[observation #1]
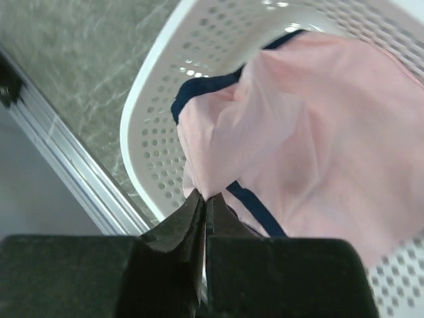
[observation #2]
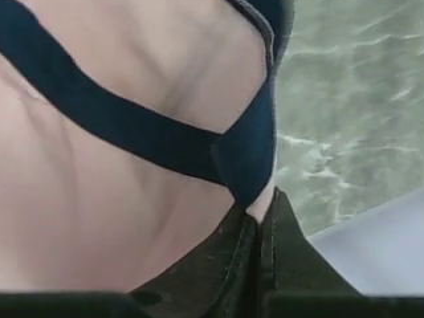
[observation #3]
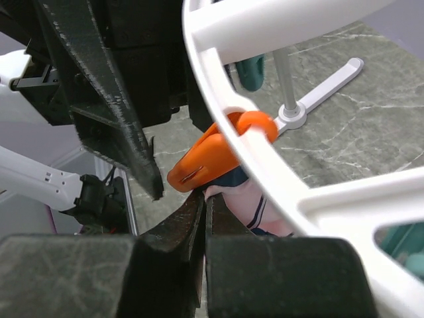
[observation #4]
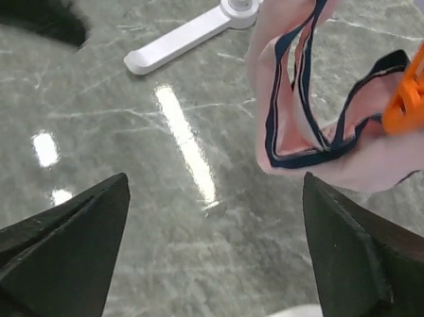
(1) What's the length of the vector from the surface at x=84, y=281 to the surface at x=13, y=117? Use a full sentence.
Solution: Between the surface at x=84, y=281 and the surface at x=13, y=117, the distance is 45.1 centimeters.
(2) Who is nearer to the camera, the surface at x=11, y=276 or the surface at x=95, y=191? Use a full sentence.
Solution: Comparing how far the surface at x=11, y=276 and the surface at x=95, y=191 are from the camera, the nearer is the surface at x=11, y=276.
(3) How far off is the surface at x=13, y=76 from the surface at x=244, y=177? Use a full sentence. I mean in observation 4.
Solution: Between the surface at x=244, y=177 and the surface at x=13, y=76, the distance is 34.1 centimeters.
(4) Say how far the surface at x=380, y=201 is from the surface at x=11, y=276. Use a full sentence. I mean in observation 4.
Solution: Measured point to point, the surface at x=380, y=201 and the surface at x=11, y=276 are 49.2 centimeters apart.
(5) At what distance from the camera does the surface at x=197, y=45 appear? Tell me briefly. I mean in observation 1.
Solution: The surface at x=197, y=45 is at a depth of 22.9 centimeters.
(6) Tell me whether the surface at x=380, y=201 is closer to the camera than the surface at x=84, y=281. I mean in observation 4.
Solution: No
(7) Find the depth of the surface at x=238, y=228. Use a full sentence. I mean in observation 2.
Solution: Relative to the camera, the surface at x=238, y=228 sits at a depth of 11.3 centimeters.
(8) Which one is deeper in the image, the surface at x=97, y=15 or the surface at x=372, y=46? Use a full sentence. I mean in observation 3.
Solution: For the surface at x=372, y=46 versus the surface at x=97, y=15, the deeper object is the surface at x=372, y=46.
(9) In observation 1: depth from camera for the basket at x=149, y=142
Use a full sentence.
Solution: Looking through the camera, the basket at x=149, y=142 is about 26.6 centimeters away.
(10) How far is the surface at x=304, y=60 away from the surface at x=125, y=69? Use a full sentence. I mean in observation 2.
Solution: Measured in 3D, the distance from the surface at x=304, y=60 to the surface at x=125, y=69 is 13.6 centimeters.
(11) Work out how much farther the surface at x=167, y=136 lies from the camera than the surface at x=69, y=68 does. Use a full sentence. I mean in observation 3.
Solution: From the viewpoint, the surface at x=167, y=136 is farther than the surface at x=69, y=68 by approximately 56.0 centimeters.
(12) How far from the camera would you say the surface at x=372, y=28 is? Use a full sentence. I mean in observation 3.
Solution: The estimated depth of the surface at x=372, y=28 from the camera is 61.7 centimeters.
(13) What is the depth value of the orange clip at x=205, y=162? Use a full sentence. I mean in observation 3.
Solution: The image puts the orange clip at x=205, y=162 at a depth of 12.3 centimeters.
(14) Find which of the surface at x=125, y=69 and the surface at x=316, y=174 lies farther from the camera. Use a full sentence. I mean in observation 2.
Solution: Of the pair the surface at x=125, y=69 and the surface at x=316, y=174, the one farther out is the surface at x=316, y=174.
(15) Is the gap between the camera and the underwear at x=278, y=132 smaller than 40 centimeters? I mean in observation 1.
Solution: Yes
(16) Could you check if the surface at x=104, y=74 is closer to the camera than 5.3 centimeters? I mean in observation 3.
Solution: No
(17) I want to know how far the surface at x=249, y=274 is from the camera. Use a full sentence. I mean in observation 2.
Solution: The surface at x=249, y=274 appears at a camera distance of 9.3 centimeters.
